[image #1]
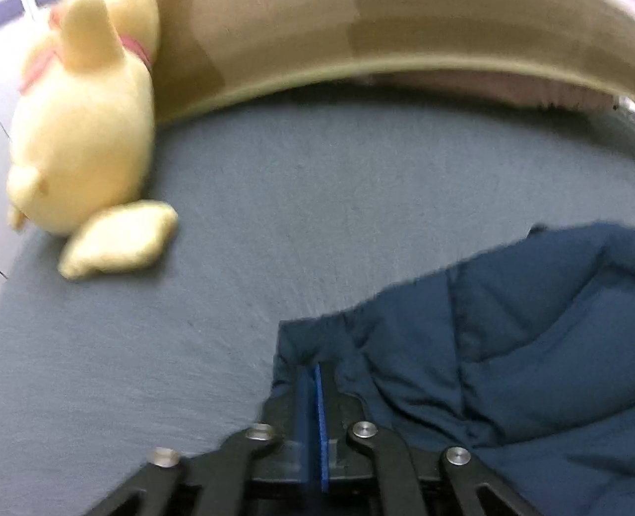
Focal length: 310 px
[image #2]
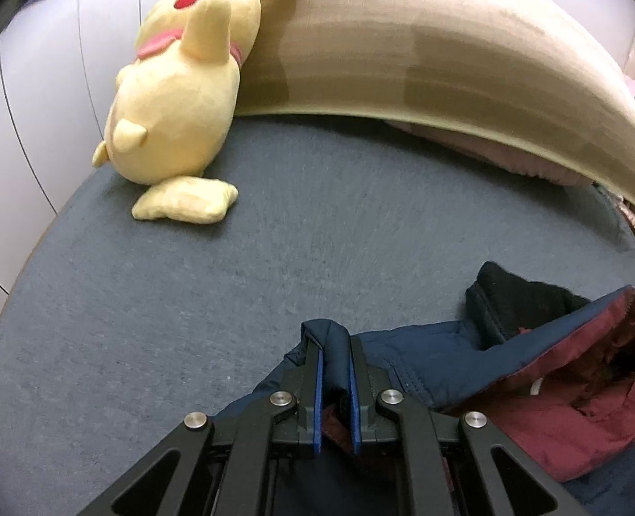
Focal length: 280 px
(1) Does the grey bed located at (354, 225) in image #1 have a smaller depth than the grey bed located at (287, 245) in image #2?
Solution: Yes
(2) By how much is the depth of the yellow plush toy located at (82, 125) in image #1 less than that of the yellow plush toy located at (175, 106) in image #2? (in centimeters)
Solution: 3.0 cm
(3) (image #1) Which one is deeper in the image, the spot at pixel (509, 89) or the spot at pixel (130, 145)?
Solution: The spot at pixel (509, 89)
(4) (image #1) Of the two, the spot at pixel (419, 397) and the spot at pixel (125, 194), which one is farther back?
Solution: The spot at pixel (125, 194)
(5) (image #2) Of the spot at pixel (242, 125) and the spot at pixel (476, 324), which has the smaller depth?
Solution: The spot at pixel (476, 324)
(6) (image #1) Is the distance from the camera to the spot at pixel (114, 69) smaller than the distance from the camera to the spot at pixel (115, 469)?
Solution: No
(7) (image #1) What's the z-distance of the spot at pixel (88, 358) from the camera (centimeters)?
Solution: 15.4 cm
